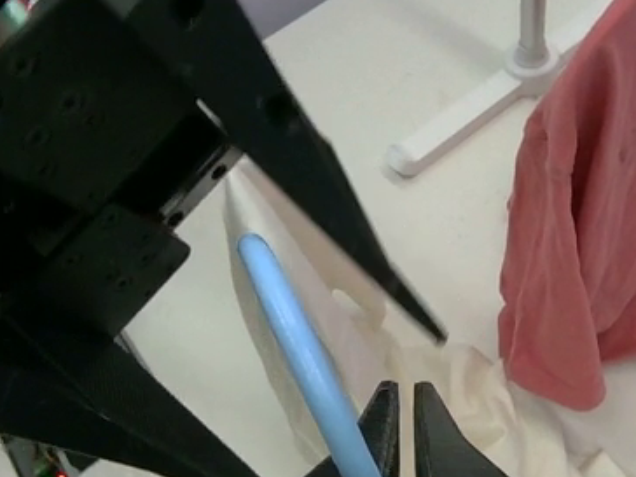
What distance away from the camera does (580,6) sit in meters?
0.752

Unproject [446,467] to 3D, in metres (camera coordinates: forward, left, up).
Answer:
(0.094, -0.018, -0.032)

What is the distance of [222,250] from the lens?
0.684 meters

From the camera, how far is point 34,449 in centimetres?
60.9

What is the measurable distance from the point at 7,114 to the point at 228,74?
1.73 inches

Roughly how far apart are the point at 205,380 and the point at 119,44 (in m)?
0.485

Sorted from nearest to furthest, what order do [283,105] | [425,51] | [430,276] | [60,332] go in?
[283,105], [60,332], [430,276], [425,51]

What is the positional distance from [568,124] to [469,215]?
33.2cm

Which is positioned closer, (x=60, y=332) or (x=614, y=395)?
(x=60, y=332)

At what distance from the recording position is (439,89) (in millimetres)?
733

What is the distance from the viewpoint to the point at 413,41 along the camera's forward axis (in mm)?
788

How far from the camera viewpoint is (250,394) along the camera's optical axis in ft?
1.919

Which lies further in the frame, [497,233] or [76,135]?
[497,233]

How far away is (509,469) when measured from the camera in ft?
1.515

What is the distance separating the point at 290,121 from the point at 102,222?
5.5cm

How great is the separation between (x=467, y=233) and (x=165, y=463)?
0.477 meters

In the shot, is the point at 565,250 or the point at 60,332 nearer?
the point at 60,332

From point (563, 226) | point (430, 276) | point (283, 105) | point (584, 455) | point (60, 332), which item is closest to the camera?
point (283, 105)

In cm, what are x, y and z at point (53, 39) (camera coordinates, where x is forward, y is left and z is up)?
(14.4, 5.0, 3.8)

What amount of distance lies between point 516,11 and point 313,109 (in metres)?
0.256

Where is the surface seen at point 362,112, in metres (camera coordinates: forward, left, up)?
(0.743, -0.049, 0.133)

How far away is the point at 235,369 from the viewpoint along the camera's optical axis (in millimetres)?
603

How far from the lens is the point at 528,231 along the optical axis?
15.18 inches
